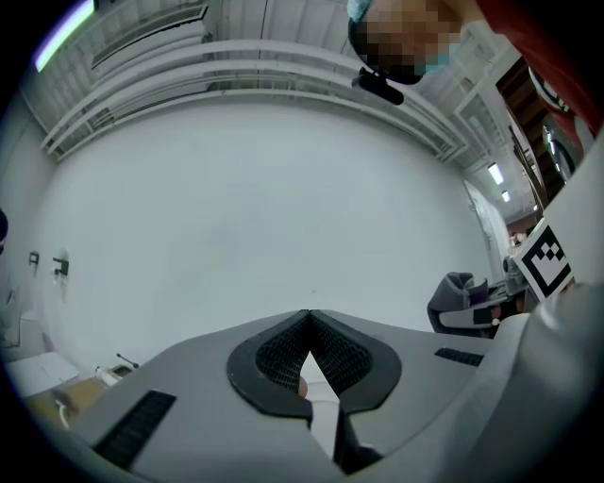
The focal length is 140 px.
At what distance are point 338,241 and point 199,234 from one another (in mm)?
619

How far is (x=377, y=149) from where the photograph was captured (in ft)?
3.386

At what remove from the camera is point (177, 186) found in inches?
22.60

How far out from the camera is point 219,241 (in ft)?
1.763

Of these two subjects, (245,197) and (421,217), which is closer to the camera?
(245,197)

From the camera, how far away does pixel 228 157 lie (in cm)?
69.6

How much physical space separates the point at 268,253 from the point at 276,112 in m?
1.161

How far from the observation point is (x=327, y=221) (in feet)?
2.230

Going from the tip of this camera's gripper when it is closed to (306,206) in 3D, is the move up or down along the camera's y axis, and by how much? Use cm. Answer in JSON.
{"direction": "up", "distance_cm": 22.0}

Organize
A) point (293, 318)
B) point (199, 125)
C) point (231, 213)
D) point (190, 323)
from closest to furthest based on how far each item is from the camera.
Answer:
point (293, 318) < point (190, 323) < point (231, 213) < point (199, 125)

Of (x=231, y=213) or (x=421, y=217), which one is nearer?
(x=231, y=213)

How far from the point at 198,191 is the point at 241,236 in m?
0.349

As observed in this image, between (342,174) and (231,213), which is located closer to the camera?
(231,213)

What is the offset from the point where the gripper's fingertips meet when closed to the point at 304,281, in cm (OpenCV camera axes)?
(-1.1, 11.3, 44.7)

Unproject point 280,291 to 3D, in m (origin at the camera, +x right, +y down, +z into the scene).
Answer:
(-0.093, 0.199, 0.523)

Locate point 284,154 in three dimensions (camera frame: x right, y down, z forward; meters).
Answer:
(-0.124, -0.518, 0.776)

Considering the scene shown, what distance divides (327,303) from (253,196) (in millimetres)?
585

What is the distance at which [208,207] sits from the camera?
22.67 inches

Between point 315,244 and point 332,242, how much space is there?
83 mm

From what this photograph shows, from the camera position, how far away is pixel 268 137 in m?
0.805

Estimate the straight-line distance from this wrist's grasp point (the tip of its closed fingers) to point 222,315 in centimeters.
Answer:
50.3

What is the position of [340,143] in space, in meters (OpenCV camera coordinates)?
(0.262, -0.722, 0.930)

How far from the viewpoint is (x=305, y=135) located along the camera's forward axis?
881 mm

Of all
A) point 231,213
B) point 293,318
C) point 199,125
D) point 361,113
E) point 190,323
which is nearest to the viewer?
point 293,318

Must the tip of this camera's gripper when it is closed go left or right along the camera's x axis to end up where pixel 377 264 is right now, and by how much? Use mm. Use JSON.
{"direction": "right", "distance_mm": 349}

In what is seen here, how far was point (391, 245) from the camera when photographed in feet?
2.357

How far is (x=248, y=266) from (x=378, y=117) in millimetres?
1931
